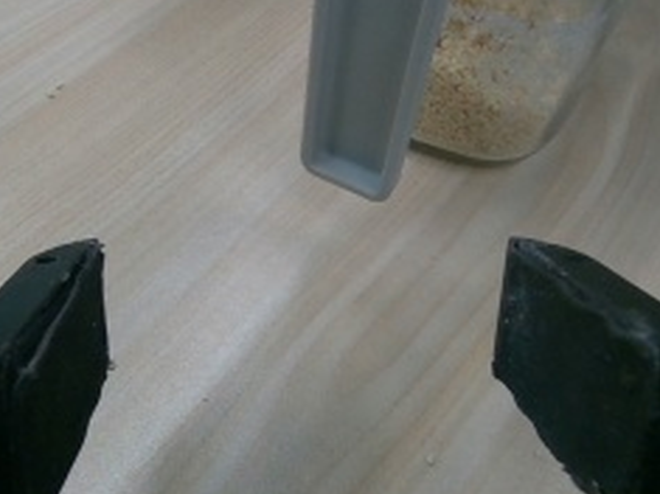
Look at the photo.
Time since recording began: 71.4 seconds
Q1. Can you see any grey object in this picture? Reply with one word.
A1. Yes

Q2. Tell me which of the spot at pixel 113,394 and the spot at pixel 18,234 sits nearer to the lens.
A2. The spot at pixel 113,394.

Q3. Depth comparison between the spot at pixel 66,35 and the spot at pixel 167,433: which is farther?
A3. The spot at pixel 66,35.

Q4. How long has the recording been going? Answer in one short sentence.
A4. The recording has been going for 71.4 seconds.

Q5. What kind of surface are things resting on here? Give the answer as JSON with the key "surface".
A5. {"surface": "light wood-grain tabletop"}

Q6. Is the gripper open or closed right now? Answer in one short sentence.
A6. The gripper is open.

